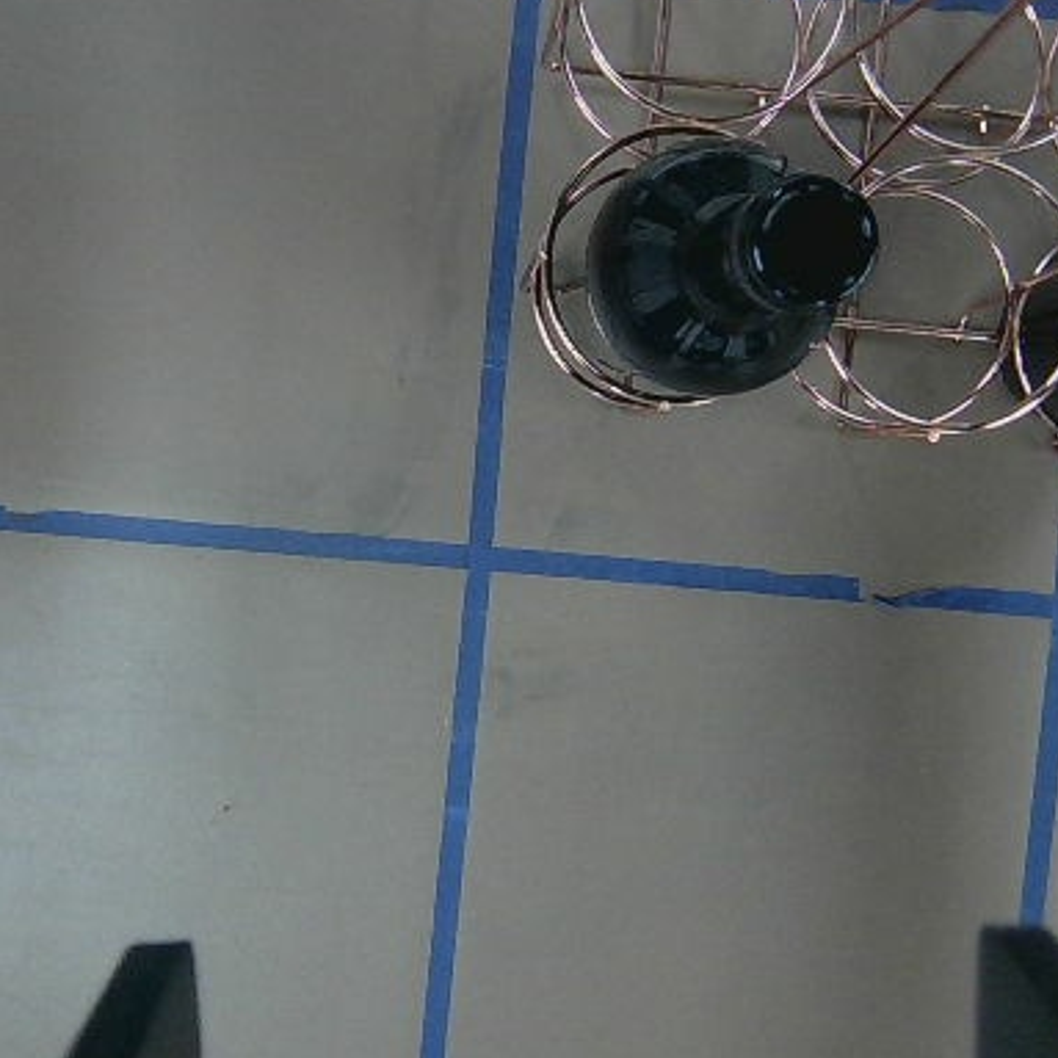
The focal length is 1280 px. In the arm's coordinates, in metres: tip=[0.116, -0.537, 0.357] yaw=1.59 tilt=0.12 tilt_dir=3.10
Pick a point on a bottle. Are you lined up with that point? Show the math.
Bottle: at (727, 255)
Where the gripper would land: (512, 653)
Error right in the picture ~ 0.043 m
Error up in the picture ~ 0.111 m
Picture right, in the arm's axes = (cos(yaw), sin(yaw)) = (cos(1.59), sin(1.59)) = (-0.019, 1.000)
Picture up, in the arm's axes = (-sin(yaw), cos(yaw)) = (-1.000, -0.019)
Move = error right * picture right + error up * picture up = 0.043 * (-0.019, 1.000) + 0.111 * (-1.000, -0.019) = (-0.112, 0.041) m
Target = tip + move = (0.116, -0.537) + (-0.112, 0.041) = (0.004, -0.496) m
Length of the move = sqrt((-0.112)**2 + 0.041**2) = 0.119 m
Lined up (within 0.02 m)? 0.119 >= 0.02, so no
